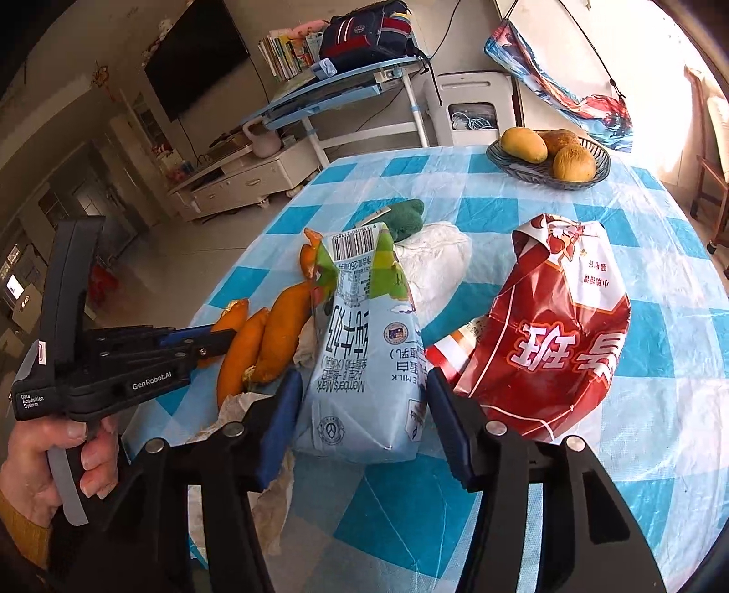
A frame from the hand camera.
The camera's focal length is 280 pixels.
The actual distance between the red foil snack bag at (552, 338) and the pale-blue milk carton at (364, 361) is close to 0.086 m.
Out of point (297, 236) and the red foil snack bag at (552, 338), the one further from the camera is point (297, 236).
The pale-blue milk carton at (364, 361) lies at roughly 0.108 m from the camera.
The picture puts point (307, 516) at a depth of 0.110 m.
